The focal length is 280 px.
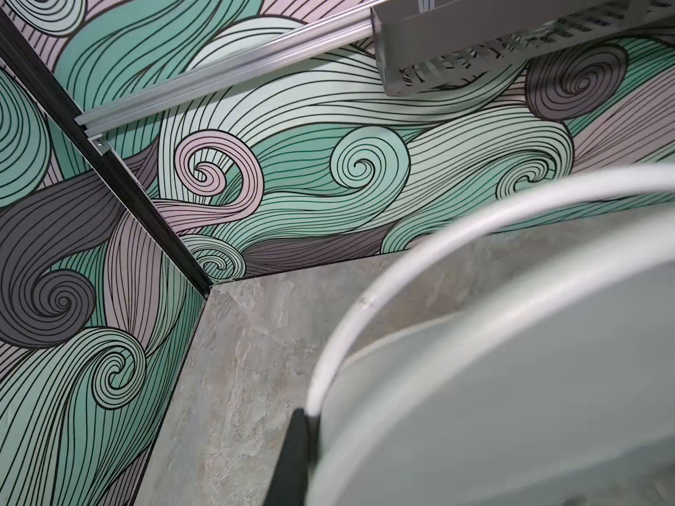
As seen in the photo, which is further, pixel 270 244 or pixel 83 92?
pixel 270 244

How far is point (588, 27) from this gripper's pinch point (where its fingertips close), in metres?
0.37

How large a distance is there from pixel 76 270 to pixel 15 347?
12.7 centimetres

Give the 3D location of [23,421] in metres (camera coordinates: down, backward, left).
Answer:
(0.206, -0.326, 0.409)

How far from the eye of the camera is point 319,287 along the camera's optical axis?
0.60m

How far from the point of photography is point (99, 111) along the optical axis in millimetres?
421

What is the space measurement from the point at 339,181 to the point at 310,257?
0.19 metres

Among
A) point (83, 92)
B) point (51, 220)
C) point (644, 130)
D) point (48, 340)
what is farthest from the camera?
point (644, 130)

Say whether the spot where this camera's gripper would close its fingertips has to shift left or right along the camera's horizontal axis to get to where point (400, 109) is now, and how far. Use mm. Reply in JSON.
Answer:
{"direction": "right", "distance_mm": 107}

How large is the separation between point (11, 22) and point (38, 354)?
43.6cm

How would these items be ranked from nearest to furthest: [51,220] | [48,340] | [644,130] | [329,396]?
[329,396] < [48,340] < [51,220] < [644,130]

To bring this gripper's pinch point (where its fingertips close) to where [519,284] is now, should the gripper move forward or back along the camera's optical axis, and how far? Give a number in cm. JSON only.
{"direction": "back", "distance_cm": 4.4}

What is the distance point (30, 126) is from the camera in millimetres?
388

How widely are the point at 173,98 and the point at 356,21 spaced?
278 millimetres

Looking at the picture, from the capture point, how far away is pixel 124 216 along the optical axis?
52.5cm

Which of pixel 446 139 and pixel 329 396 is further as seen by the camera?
pixel 446 139

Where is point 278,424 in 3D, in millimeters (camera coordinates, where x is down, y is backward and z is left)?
(251, -430, 93)

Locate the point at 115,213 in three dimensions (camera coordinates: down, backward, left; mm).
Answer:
(-71, -507, 426)

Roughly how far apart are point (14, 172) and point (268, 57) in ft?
1.27

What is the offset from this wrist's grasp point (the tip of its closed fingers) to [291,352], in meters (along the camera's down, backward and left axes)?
(0.119, -0.419, 0.077)

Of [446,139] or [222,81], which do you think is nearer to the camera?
[222,81]

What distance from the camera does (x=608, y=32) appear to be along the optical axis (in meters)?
0.28

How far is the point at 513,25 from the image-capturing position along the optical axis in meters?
0.27

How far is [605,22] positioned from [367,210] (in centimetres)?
37.3

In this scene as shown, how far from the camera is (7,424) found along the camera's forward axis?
0.31m

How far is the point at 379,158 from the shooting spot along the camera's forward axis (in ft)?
1.71

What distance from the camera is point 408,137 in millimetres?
496
